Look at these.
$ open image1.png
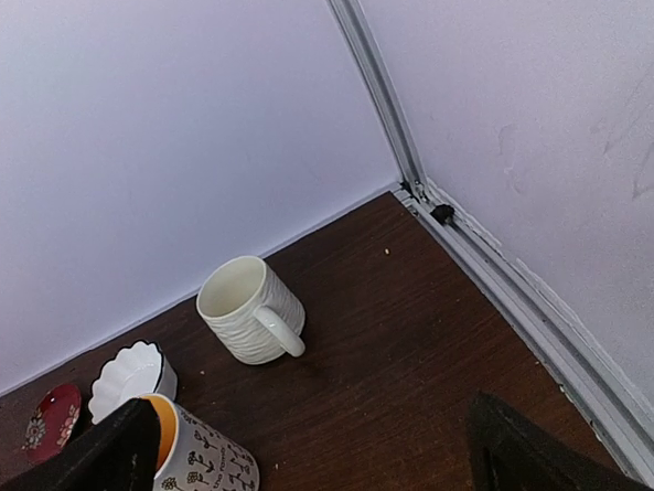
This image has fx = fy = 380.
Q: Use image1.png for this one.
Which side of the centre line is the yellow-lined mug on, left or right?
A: Left
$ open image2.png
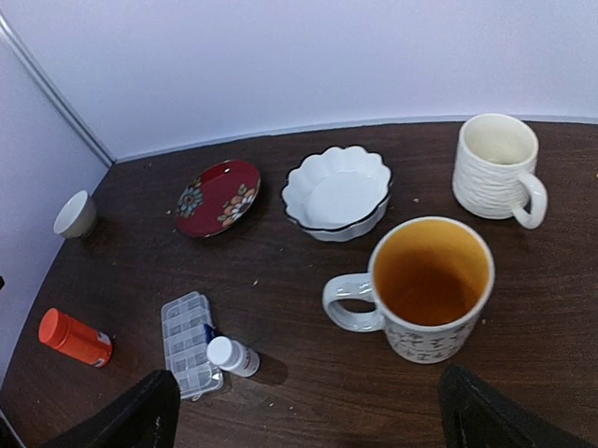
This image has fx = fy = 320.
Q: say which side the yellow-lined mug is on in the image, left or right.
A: Right
